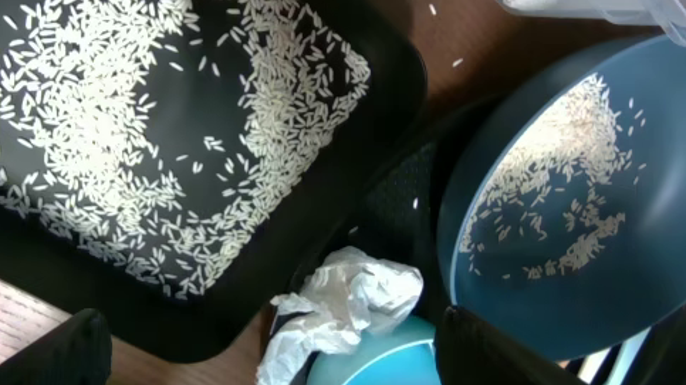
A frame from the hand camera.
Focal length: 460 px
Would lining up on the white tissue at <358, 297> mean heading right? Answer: yes
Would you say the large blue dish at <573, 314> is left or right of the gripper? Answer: right
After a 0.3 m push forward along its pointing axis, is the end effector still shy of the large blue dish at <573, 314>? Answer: no
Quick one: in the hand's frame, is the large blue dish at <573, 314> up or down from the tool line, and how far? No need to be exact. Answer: 0.14 m down
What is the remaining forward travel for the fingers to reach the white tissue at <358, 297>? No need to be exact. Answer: 0.12 m
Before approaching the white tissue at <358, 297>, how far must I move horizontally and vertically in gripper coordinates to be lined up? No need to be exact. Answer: 0.04 m right / 0.09 m down
